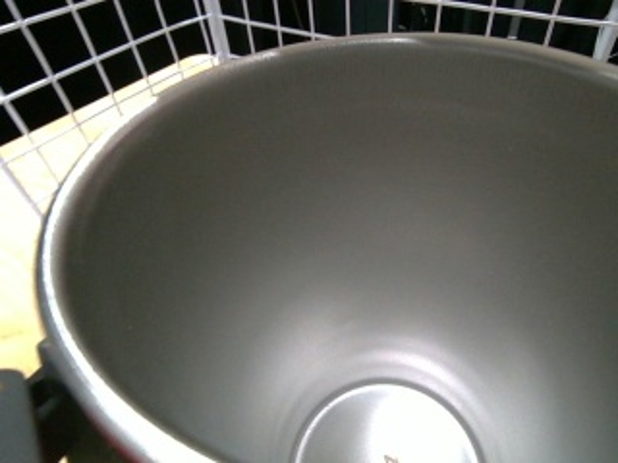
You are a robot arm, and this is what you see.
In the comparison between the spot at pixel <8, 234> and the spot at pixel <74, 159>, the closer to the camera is the spot at pixel <8, 234>.
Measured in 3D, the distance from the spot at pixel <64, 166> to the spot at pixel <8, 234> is 81mm.
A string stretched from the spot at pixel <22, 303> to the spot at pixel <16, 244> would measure 63mm.
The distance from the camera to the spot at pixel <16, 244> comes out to 312mm.
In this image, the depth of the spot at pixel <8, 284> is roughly 284mm.
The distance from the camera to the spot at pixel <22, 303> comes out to 270mm.
